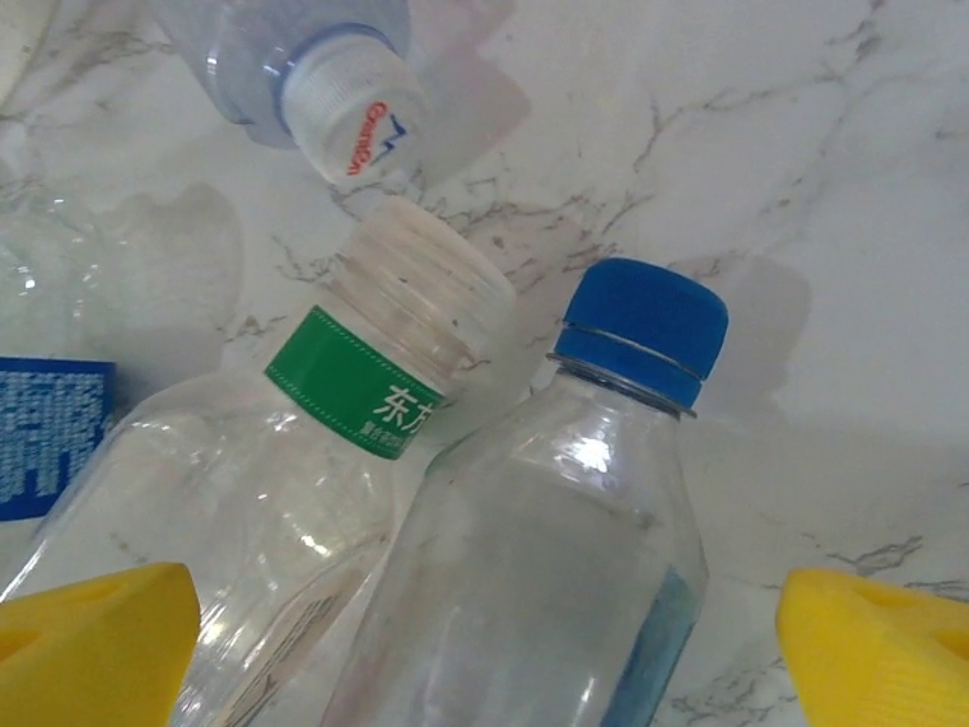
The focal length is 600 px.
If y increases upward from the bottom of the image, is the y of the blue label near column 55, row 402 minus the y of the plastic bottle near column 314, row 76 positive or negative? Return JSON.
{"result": "negative"}

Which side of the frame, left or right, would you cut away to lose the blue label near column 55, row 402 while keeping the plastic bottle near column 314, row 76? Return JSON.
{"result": "left"}

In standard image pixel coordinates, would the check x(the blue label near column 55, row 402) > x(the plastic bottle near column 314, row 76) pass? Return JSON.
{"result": "no"}

